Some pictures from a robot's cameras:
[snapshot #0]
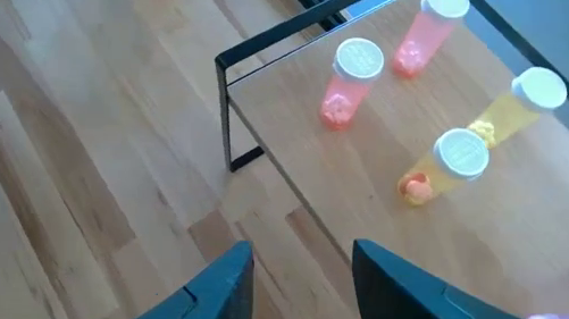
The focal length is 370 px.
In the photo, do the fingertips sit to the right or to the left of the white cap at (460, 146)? Left
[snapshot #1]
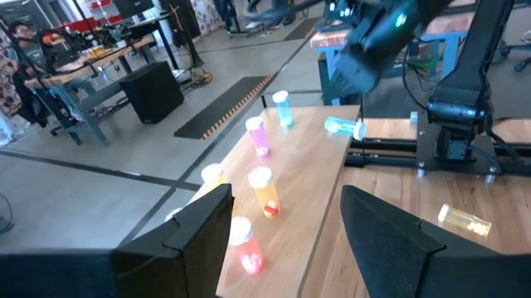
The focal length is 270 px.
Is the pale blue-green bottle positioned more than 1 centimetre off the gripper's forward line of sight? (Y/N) Y
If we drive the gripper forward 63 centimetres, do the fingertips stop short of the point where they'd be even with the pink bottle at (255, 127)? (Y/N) N
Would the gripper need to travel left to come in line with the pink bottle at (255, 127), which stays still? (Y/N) Y
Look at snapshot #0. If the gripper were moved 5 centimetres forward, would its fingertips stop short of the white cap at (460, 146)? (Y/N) Y
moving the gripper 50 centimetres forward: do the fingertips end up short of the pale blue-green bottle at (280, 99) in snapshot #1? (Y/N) N
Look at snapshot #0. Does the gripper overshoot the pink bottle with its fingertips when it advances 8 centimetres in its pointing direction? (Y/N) N
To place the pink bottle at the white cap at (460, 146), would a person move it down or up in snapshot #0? Down
